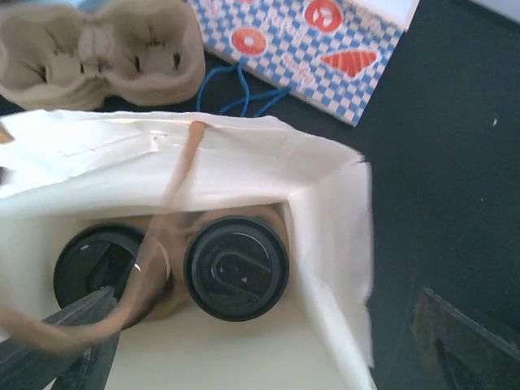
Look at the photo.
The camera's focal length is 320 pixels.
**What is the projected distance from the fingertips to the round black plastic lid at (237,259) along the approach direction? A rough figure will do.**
5 in

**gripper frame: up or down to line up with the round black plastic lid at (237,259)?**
down

